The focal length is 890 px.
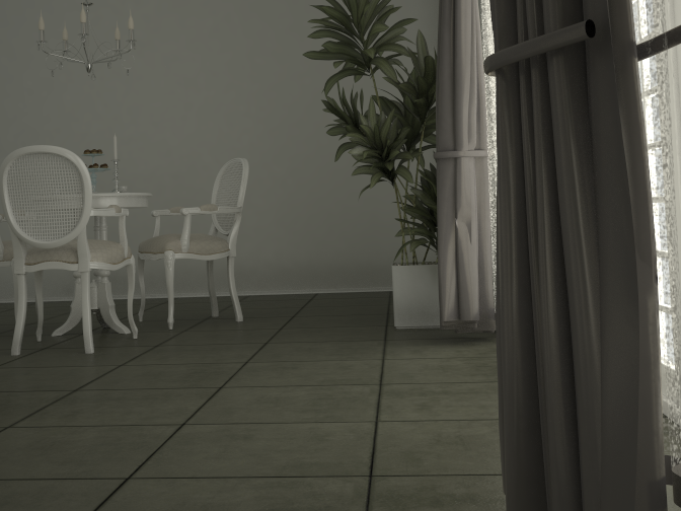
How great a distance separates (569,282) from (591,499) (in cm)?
37

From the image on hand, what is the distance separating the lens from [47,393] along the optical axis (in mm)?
3509

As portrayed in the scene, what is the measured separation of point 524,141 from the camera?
5.59ft

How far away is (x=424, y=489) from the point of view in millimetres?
2167

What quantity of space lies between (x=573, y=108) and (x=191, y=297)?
20.8ft

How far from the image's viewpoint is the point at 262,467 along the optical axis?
2.39 metres

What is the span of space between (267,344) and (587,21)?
338 centimetres

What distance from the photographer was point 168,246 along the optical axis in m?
5.43

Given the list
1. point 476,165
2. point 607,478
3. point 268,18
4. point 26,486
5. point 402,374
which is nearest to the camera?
point 607,478

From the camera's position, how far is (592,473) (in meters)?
1.61

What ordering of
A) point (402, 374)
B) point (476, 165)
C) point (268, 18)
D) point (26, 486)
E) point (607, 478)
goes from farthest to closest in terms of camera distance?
1. point (268, 18)
2. point (476, 165)
3. point (402, 374)
4. point (26, 486)
5. point (607, 478)

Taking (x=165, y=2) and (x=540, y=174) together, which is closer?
(x=540, y=174)

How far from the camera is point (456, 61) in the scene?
13.4 feet

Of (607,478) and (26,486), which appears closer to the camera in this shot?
(607,478)

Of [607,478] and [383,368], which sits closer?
[607,478]

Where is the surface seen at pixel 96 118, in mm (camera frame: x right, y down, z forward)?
(-2147, -1205, 7735)

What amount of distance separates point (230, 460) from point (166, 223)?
5.47m

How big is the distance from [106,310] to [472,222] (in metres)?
2.31

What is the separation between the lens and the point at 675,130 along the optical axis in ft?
8.24

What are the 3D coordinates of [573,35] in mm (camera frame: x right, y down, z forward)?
(398, -375, 1515)

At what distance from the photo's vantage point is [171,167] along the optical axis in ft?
25.3

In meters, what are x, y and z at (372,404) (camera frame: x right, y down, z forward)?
(0.11, 0.50, 3.13)

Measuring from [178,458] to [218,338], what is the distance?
2496mm
